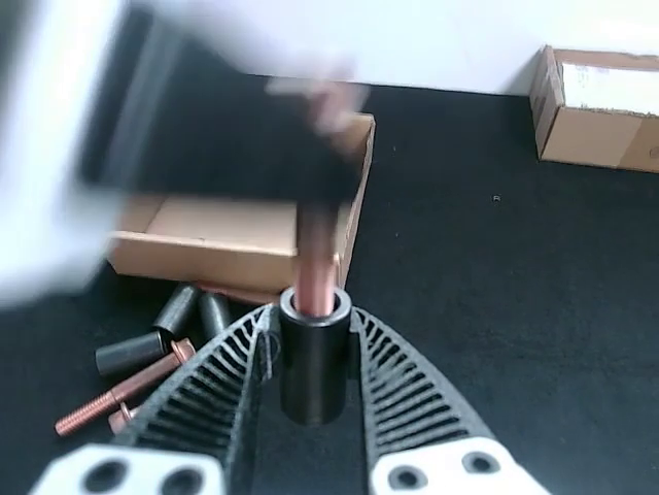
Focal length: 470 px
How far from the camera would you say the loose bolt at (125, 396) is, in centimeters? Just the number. 25.6
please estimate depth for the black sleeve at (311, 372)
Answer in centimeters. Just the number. 12.1
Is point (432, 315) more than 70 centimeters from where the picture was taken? Nope.
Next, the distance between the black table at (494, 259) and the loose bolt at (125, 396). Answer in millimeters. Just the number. 248
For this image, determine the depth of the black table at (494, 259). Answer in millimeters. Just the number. 327
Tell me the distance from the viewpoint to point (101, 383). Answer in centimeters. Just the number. 27.3
